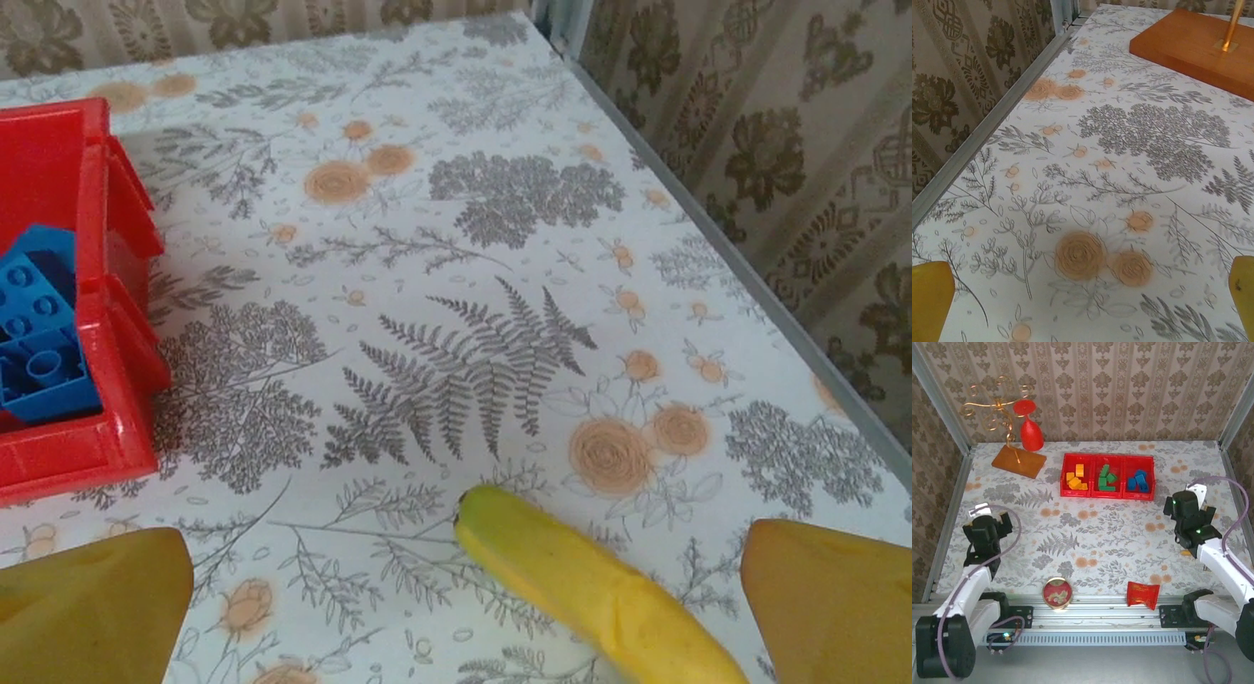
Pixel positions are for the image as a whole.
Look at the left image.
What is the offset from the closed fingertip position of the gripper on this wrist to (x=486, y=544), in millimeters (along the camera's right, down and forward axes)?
(9, 40, 112)

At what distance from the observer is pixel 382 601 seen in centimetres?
23.1

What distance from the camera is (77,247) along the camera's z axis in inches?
8.69

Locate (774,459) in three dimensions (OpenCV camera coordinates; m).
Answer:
(0.158, 0.059, 0.277)

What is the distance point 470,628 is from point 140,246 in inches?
10.18

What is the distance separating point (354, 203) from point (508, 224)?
0.326 ft

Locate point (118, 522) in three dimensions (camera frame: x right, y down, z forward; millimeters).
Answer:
(-149, 79, 240)

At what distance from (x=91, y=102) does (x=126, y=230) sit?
62 millimetres

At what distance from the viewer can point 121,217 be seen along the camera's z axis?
11.08 inches

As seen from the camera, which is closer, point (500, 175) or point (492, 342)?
point (492, 342)

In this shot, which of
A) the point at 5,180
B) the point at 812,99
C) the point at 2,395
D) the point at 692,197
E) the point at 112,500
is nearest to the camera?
the point at 2,395

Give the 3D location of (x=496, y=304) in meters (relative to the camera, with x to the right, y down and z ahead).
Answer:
(0.021, -0.021, 0.318)

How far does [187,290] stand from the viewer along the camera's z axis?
1.011 feet

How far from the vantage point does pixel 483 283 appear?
0.325 m

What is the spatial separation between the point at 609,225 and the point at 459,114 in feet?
0.468

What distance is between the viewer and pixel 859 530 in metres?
0.260

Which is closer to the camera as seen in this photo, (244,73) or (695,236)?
(695,236)

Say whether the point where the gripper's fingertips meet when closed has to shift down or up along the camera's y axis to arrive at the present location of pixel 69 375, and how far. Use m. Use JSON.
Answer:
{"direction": "up", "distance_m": 0.021}

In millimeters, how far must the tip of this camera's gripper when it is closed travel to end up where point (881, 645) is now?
56

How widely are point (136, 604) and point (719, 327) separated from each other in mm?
312

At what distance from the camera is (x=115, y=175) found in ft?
0.863

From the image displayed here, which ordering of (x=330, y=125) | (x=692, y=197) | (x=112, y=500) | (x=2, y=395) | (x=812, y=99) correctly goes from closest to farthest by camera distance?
(x=2, y=395)
(x=112, y=500)
(x=812, y=99)
(x=330, y=125)
(x=692, y=197)

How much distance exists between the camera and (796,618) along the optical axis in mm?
81

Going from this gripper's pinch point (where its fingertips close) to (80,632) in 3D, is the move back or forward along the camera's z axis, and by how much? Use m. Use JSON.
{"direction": "back", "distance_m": 0.025}

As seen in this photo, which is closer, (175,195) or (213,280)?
(213,280)

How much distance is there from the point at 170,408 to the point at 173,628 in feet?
0.671

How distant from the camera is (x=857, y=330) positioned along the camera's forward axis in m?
0.341
